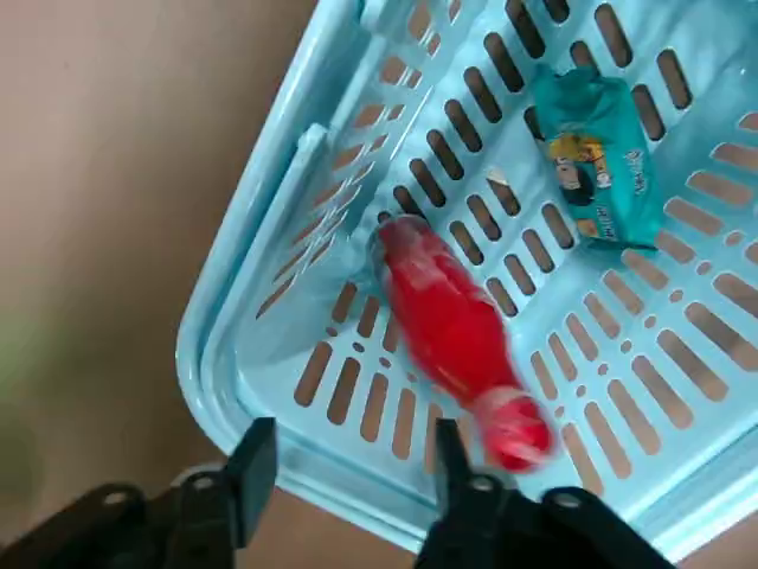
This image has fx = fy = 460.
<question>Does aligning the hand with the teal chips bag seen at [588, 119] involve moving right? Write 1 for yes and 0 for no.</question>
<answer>1</answer>
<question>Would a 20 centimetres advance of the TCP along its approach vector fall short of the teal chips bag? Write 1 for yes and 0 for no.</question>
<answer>0</answer>
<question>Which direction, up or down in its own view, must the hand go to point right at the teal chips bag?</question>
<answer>up</answer>
